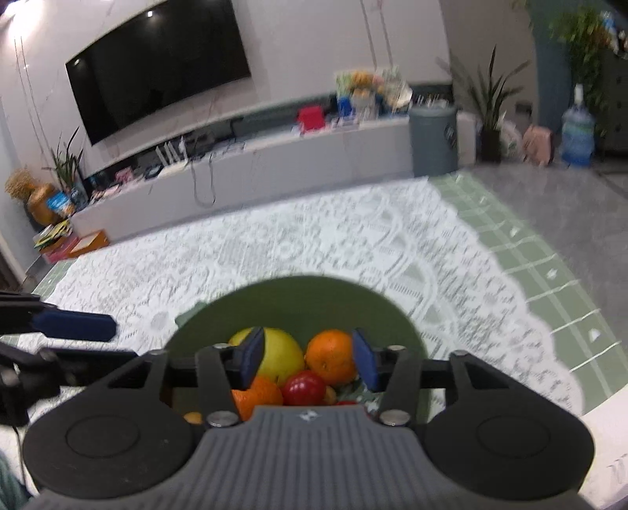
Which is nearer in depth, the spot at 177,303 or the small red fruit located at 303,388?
the small red fruit located at 303,388

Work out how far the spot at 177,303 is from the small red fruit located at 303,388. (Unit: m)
0.269 meters

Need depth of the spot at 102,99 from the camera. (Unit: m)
1.325 meters

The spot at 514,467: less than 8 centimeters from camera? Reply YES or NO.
YES

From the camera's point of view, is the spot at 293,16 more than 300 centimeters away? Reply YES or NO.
NO

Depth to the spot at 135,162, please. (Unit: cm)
174.3 centimeters

